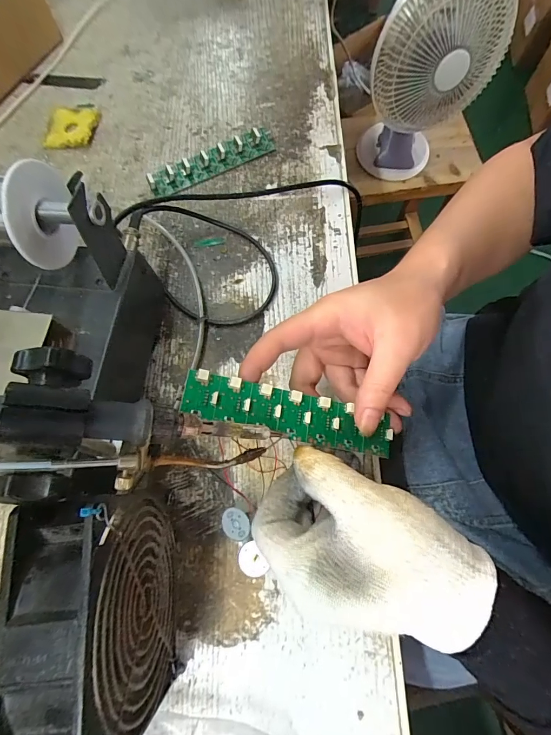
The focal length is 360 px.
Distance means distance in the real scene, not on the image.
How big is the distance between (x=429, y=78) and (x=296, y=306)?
471 mm

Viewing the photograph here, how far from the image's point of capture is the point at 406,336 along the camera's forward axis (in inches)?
8.76

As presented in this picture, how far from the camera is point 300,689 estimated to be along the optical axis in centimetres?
23.9

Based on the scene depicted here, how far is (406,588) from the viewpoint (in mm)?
165

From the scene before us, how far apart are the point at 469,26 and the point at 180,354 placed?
0.627 metres

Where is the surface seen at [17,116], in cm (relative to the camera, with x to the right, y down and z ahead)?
(-30.5, -29.7, 42.2)

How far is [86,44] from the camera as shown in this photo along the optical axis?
0.453 meters

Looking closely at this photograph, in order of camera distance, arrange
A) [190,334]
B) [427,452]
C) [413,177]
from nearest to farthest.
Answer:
[190,334] → [427,452] → [413,177]

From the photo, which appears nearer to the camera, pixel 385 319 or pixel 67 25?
pixel 385 319

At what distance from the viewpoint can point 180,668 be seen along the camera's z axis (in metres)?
0.243

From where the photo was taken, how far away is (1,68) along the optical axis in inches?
16.44

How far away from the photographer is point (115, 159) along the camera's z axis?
1.291ft

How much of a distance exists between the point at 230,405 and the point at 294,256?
7.34 inches

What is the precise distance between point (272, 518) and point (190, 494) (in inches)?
4.30

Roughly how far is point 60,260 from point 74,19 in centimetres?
44.7

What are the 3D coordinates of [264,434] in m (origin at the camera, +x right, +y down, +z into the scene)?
(-0.006, 0.039, 0.208)

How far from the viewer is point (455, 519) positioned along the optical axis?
342mm

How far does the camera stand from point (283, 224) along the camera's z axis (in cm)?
35.4

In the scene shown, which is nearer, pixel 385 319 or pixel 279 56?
pixel 385 319

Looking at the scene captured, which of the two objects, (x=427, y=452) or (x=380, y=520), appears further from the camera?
(x=427, y=452)

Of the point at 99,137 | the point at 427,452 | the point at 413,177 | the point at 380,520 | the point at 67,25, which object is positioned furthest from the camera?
the point at 413,177

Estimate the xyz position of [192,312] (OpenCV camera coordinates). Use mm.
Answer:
(-77, -52, 332)

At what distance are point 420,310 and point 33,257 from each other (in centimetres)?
25.1
